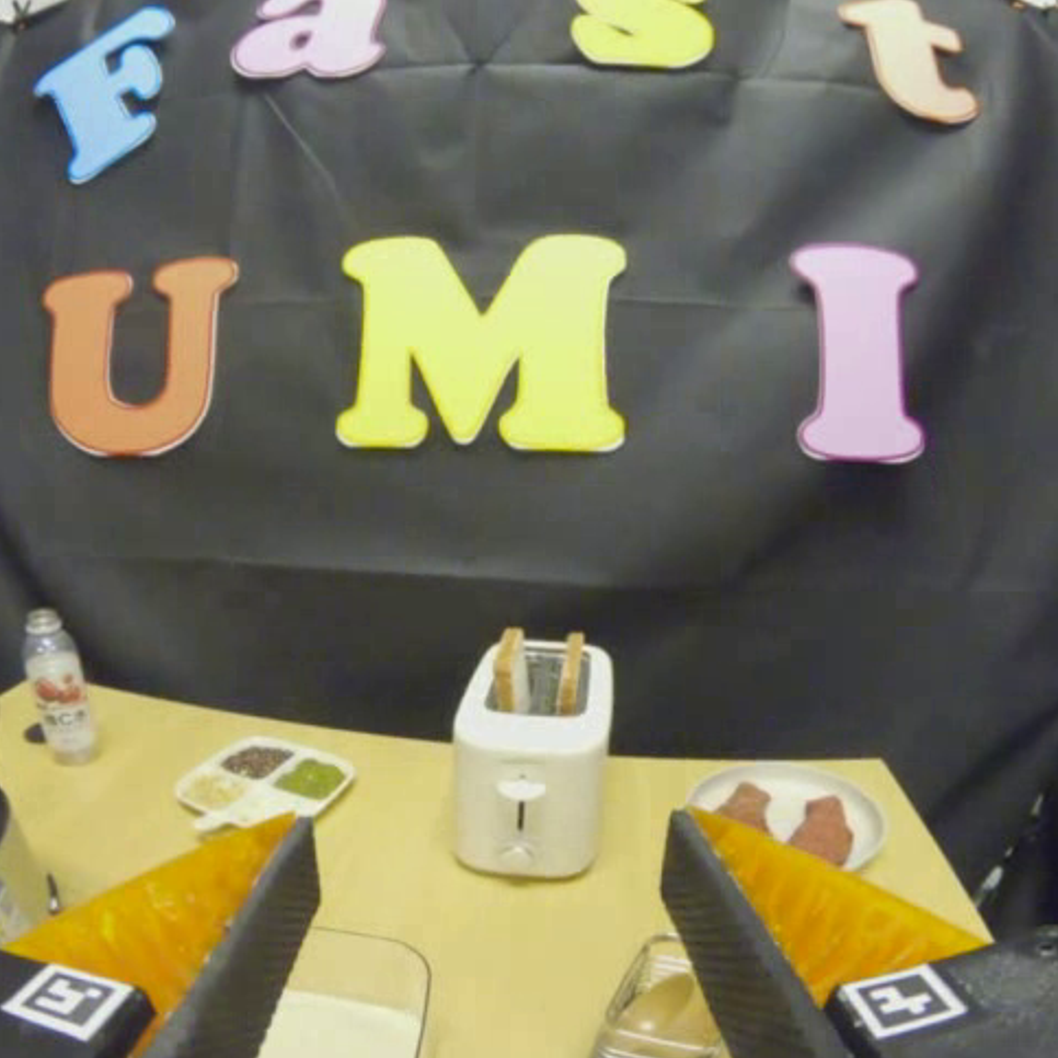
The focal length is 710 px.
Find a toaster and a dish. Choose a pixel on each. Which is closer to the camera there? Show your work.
Toaster: pixel (529, 750), depth ≈ 51.8 cm
Dish: pixel (791, 783), depth ≈ 66.4 cm
Depths: 51.8 < 66.4
Closer to the camera: toaster
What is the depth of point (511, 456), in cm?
85.0
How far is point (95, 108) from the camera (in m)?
0.77
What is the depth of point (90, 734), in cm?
69.3
